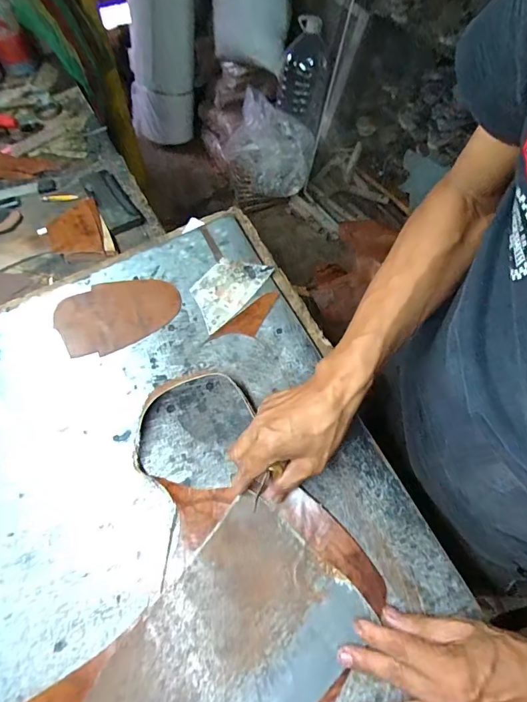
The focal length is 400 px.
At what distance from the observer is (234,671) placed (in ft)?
1.16

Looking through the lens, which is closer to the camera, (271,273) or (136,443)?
(136,443)

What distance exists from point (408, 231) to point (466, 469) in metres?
0.23

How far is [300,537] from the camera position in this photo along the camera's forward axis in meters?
0.40

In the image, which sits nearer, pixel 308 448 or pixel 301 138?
pixel 308 448

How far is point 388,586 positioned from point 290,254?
152.3 centimetres

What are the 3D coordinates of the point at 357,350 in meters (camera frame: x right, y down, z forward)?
(0.085, -0.001, 0.365)

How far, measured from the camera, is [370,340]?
362mm

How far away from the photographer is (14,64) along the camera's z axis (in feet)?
2.83

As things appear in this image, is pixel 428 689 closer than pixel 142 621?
Yes

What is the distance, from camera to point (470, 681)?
0.978 ft

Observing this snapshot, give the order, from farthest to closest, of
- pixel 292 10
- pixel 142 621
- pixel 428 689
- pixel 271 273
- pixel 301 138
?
1. pixel 292 10
2. pixel 301 138
3. pixel 271 273
4. pixel 142 621
5. pixel 428 689

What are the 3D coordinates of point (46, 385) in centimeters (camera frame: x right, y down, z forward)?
(-26.2, 4.1, 48.1)

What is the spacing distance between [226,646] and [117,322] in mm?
369

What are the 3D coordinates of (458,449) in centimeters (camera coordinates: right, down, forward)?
(18.1, 9.2, 37.9)

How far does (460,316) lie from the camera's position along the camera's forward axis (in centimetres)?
31.7

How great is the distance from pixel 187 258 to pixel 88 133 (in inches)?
17.41

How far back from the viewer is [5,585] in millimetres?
385

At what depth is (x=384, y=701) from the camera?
34.1cm

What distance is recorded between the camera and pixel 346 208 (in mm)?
1649

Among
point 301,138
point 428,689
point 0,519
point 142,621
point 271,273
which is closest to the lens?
point 428,689

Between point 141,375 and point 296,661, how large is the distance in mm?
322

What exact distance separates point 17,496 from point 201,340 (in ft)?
0.85
